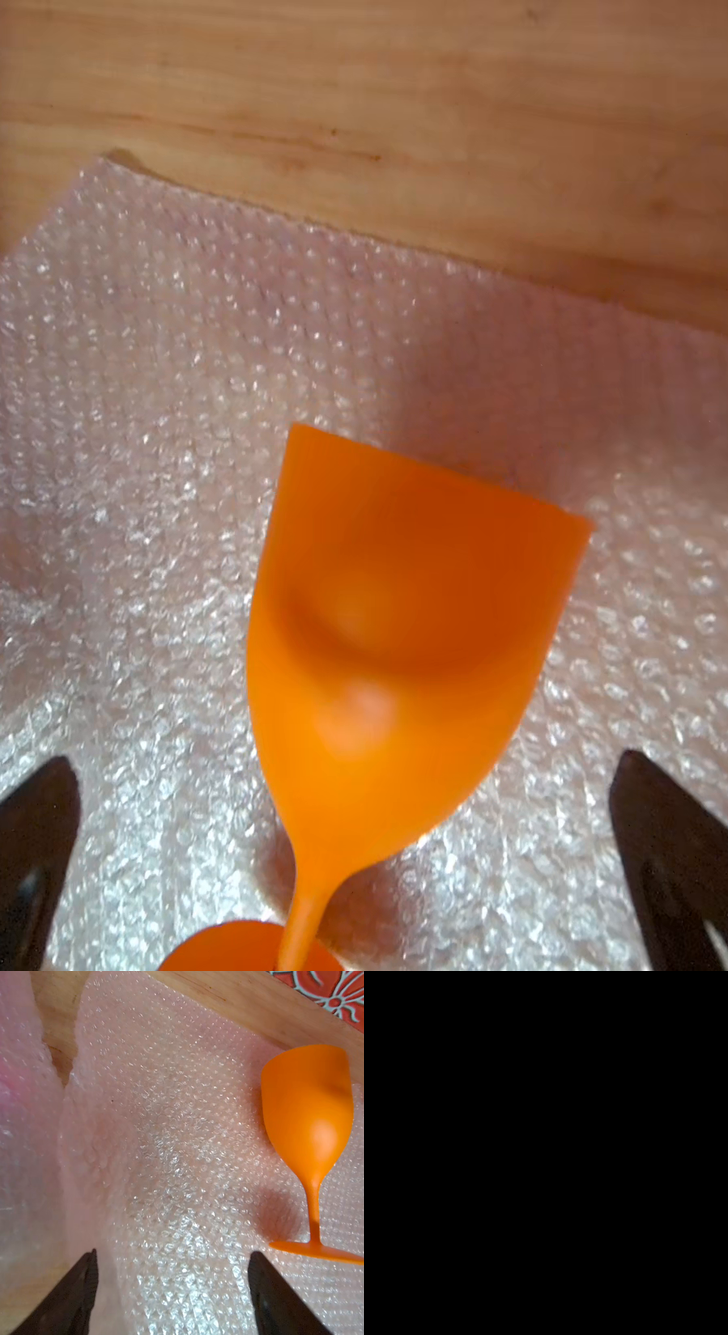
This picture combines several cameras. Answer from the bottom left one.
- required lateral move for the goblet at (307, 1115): Right
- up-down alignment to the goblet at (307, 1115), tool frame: 1.5 cm up
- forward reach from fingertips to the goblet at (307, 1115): 12.2 cm
